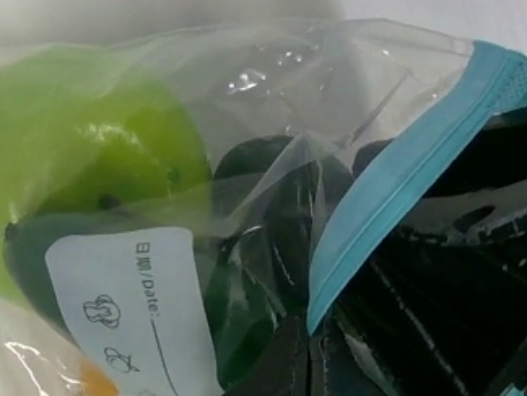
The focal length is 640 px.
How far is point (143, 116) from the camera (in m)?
0.172
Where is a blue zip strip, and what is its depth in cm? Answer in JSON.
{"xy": [404, 170], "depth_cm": 12.6}
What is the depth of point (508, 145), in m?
0.166
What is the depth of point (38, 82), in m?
0.175
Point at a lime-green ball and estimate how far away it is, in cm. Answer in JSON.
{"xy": [60, 129], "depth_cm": 16.6}
